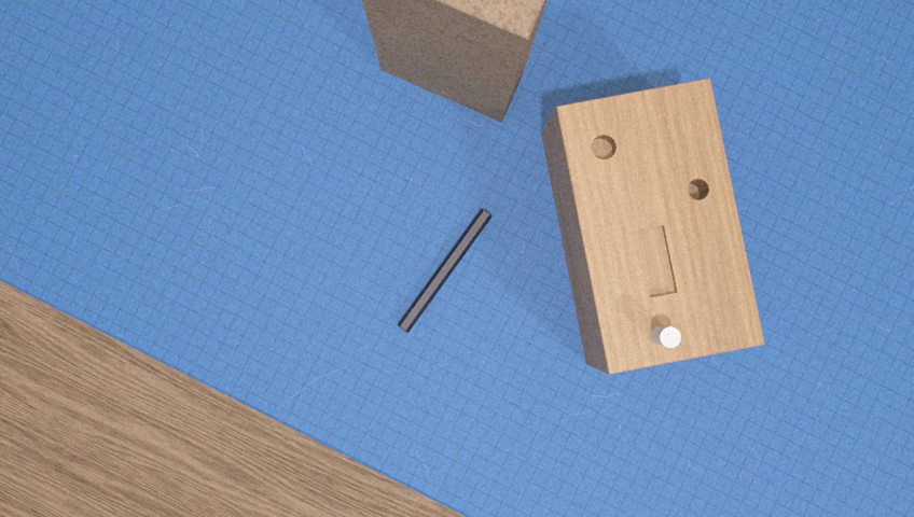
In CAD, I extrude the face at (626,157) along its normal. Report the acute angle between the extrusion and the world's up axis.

About 0 degrees

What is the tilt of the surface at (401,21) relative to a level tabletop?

About 90 degrees

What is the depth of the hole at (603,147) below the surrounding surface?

About 0.01 m

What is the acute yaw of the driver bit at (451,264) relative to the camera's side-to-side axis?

About 54 degrees

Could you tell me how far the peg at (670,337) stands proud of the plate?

About 0.02 m

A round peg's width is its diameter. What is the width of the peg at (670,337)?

About 0.01 m

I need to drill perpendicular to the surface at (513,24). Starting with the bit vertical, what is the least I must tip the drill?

About 2 degrees

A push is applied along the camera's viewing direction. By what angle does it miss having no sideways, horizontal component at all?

About 3 degrees

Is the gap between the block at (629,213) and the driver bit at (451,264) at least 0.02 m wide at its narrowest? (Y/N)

Y

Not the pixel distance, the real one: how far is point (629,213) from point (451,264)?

About 0.11 m

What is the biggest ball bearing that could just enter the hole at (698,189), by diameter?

About 0.01 m

